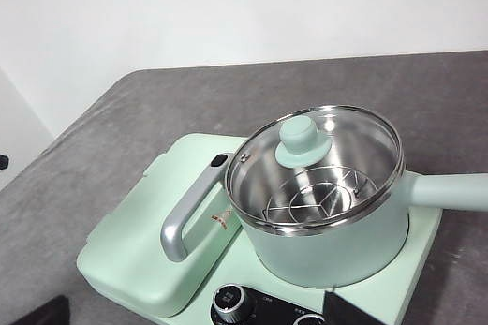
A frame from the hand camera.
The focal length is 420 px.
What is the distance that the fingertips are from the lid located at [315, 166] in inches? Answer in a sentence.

I estimate 12.0 inches.

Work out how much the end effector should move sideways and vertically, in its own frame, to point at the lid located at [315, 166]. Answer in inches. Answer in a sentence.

You'd move 4.4 inches right and 1.4 inches down.

